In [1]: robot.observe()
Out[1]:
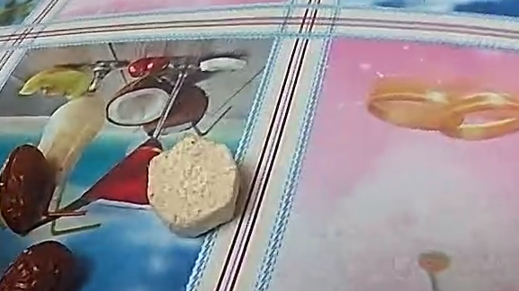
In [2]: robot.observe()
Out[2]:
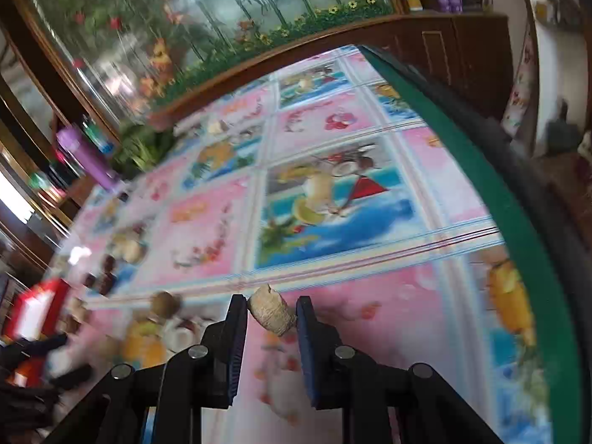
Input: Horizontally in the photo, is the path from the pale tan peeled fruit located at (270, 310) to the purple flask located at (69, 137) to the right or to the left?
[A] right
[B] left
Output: B
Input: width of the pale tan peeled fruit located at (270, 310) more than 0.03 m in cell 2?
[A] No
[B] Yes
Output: A
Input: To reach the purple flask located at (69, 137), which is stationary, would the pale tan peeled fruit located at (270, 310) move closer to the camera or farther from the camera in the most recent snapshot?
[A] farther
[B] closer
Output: A
